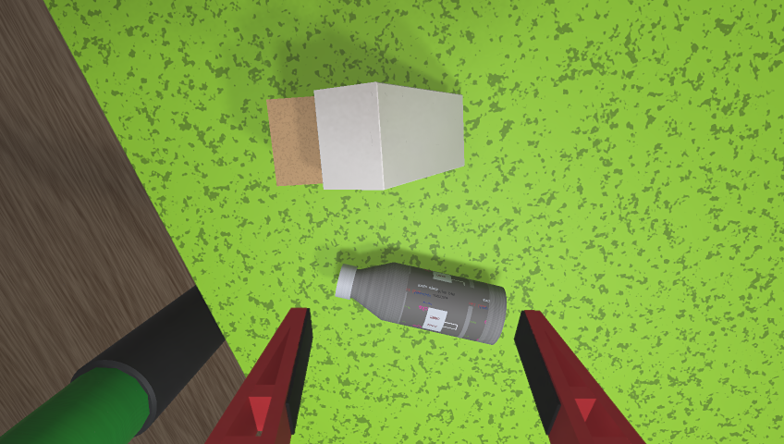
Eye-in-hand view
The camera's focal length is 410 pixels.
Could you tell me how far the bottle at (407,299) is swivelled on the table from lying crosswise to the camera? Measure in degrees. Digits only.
13

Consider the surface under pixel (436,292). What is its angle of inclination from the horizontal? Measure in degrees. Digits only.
38

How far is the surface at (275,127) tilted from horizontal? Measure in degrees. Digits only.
0

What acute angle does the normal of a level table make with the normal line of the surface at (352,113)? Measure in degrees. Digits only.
27

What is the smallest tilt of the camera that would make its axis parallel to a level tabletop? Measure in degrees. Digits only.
78

